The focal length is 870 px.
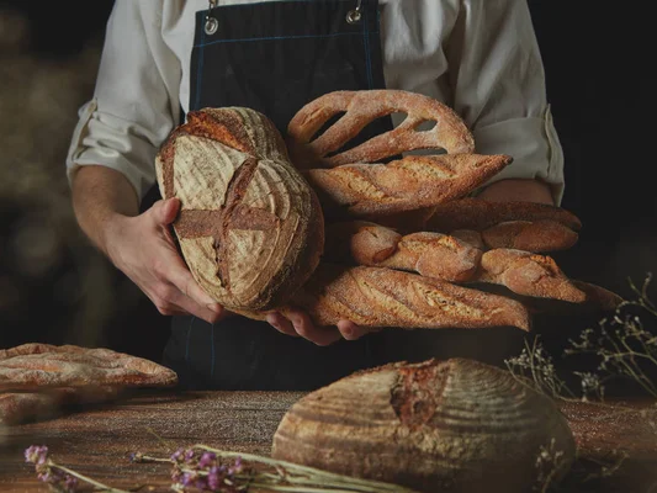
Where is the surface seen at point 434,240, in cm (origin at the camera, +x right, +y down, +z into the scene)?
(15, -1, 120)

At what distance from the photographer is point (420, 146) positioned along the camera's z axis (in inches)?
52.4

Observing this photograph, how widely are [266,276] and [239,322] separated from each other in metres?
0.57

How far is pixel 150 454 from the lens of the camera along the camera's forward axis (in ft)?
3.39

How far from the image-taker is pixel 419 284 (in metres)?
1.20

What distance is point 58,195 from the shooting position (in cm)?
211

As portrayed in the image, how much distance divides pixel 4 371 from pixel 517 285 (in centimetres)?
81

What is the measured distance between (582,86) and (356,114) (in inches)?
45.4

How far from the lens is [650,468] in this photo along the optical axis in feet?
3.16

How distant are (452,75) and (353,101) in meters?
0.52

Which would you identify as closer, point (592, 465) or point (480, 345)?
point (592, 465)

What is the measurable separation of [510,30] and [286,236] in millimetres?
882

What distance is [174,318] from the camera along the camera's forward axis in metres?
1.93

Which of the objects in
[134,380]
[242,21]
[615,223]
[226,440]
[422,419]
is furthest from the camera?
[615,223]

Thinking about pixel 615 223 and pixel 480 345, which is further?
pixel 615 223

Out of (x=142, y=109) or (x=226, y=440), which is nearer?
(x=226, y=440)

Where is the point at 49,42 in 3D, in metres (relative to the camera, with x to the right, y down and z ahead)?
(-0.60, -0.44, 1.86)

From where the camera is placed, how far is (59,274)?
1935 mm

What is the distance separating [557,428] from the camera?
91 cm

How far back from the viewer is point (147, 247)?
1.45m

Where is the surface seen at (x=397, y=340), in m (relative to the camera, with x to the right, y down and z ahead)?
(0.14, 0.19, 1.76)

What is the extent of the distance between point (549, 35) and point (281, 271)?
59.2 inches

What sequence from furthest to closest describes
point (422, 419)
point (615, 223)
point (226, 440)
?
point (615, 223)
point (226, 440)
point (422, 419)
